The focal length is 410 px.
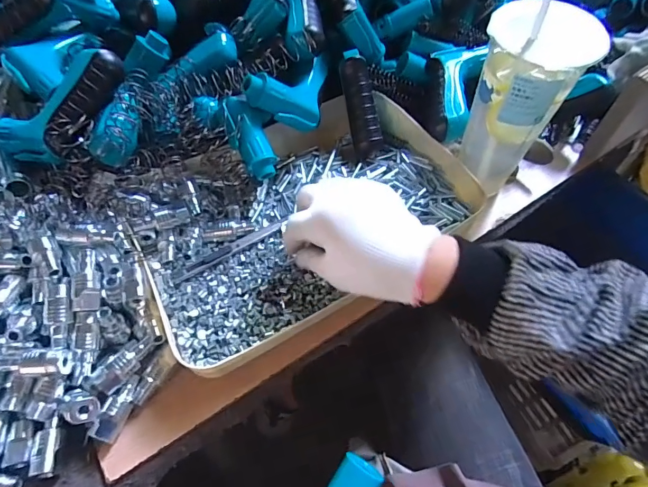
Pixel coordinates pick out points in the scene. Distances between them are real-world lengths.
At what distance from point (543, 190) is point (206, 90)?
0.392 metres

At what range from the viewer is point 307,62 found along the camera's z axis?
459 millimetres

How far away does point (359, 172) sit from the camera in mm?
470

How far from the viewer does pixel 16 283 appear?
34.8 centimetres

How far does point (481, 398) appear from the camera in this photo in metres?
0.499

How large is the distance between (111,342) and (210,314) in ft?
0.300

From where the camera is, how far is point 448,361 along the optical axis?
494mm

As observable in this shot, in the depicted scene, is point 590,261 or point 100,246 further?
point 590,261

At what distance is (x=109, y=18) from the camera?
0.460 m

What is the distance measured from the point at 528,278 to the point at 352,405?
586mm

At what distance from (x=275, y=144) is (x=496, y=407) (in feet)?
1.372

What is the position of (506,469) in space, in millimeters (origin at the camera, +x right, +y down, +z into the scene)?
(199, 246, 445)

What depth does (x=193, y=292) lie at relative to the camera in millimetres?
362

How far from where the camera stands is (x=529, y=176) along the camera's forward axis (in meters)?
0.499

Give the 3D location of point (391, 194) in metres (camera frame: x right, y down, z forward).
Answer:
(0.054, -0.039, 0.326)

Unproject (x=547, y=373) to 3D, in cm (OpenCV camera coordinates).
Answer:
(15.1, 8.8, 27.5)

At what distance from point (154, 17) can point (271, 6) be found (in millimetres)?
124

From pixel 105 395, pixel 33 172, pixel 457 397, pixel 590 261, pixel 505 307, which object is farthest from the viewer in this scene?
pixel 590 261

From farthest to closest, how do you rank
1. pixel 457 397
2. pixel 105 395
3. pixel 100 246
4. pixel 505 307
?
pixel 457 397
pixel 100 246
pixel 105 395
pixel 505 307

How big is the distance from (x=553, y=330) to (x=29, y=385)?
397 mm

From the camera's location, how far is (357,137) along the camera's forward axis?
472mm

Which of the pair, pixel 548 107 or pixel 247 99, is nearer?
pixel 548 107
